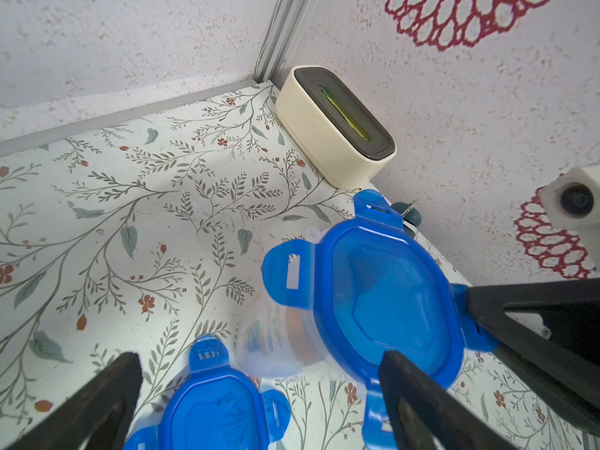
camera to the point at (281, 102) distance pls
40.1 centimeters
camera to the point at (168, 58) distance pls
32.5 centimeters
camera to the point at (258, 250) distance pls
28.3 centimeters
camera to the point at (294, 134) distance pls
40.4 centimeters
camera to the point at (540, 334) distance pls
13.6 centimeters
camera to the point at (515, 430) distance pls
35.5 centimeters
